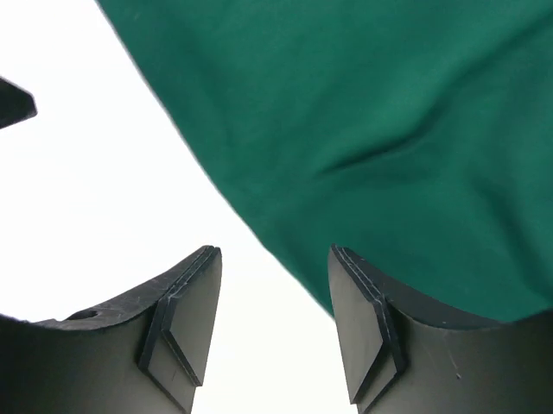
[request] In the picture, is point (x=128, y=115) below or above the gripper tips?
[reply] Point (x=128, y=115) appears above the gripper tips in the picture.
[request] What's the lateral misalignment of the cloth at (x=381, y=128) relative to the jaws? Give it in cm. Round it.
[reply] Maybe 6 centimetres right.
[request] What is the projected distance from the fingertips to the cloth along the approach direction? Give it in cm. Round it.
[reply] It's 8 centimetres.
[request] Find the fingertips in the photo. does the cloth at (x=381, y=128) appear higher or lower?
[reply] The cloth at (x=381, y=128) is higher in the photo.
